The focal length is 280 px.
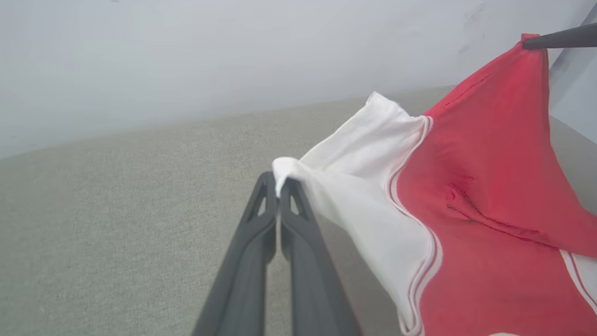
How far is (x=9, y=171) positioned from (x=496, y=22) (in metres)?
1.114

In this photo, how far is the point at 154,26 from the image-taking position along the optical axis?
46.6cm

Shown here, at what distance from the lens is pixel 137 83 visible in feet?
1.702

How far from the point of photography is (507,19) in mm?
753

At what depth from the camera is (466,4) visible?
2.205ft

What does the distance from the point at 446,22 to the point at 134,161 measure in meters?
0.771

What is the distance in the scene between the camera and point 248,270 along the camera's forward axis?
0.215 feet

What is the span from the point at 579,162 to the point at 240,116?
1.951 ft

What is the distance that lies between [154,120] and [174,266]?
16.24 inches

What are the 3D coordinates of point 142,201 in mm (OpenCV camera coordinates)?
(-189, 41, 326)

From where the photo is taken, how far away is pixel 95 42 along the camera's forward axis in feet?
1.472

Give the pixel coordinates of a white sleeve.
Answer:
(357, 192)

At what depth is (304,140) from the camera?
432mm

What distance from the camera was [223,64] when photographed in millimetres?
556

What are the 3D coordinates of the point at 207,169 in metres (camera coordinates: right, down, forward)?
(-0.124, 0.001, 0.370)

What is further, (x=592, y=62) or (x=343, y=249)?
(x=592, y=62)

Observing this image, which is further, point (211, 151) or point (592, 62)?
point (592, 62)

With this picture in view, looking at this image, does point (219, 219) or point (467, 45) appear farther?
point (467, 45)
